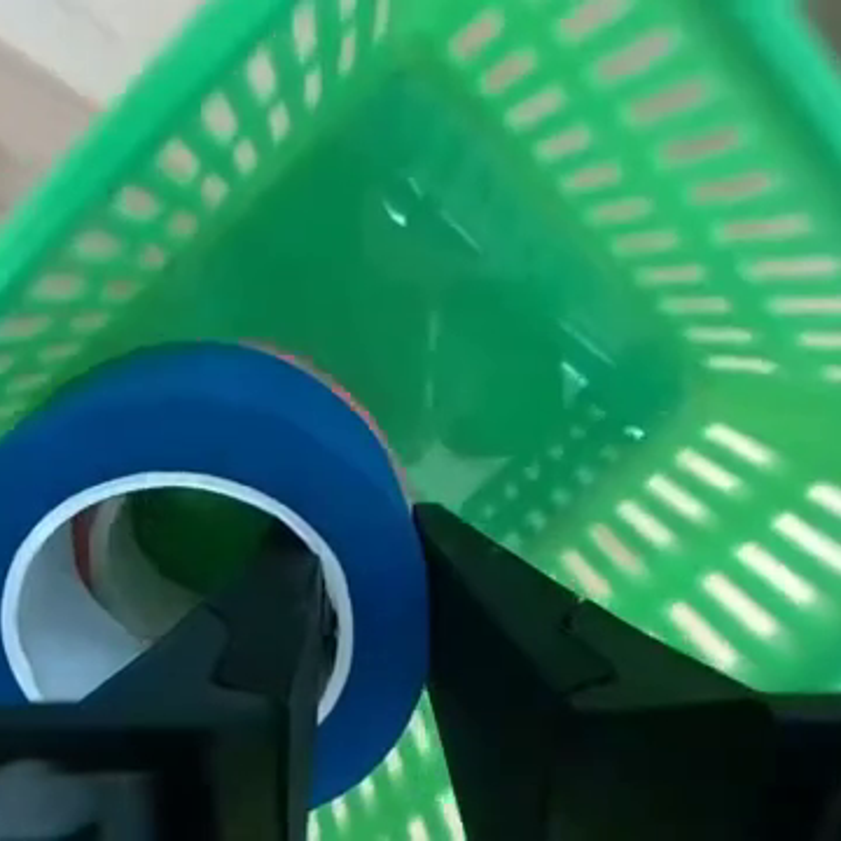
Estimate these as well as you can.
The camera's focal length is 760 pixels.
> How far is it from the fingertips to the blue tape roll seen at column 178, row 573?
~4.3 cm
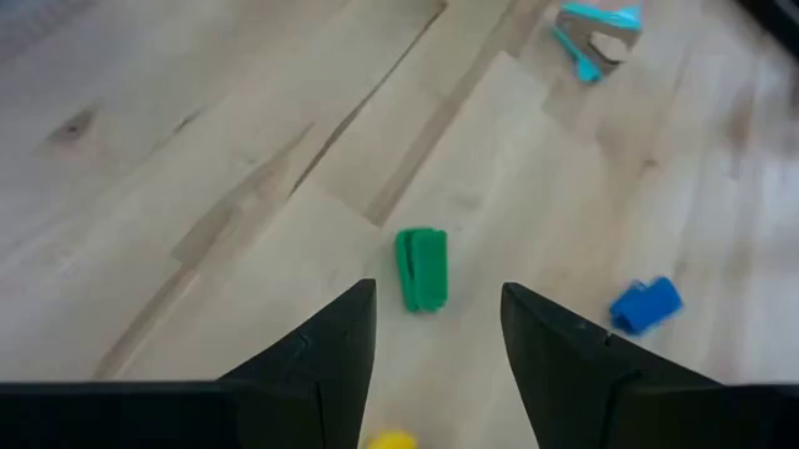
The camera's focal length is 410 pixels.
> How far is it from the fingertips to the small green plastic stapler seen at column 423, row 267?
~7.6 cm
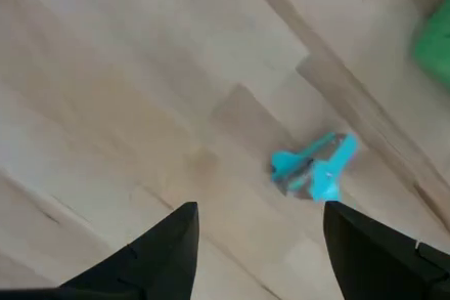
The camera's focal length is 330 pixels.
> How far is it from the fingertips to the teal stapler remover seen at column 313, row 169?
~9.5 cm
